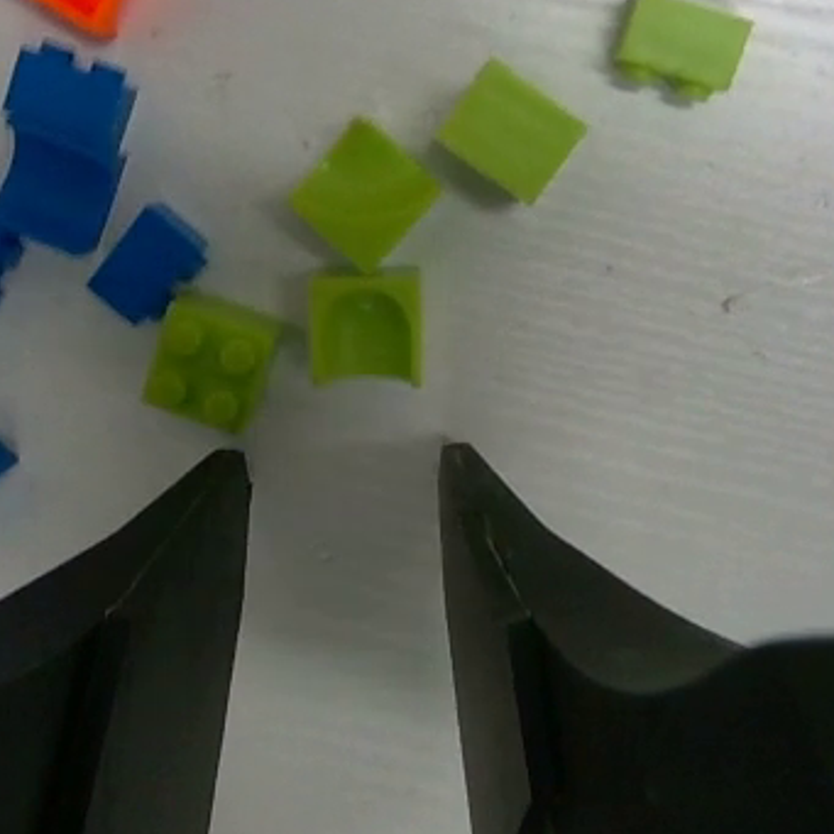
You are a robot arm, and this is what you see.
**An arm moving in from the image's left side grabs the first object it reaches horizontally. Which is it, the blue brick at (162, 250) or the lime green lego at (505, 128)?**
the blue brick

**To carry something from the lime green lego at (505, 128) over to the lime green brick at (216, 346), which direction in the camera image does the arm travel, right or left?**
left

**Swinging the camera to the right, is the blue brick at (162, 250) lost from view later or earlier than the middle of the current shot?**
earlier

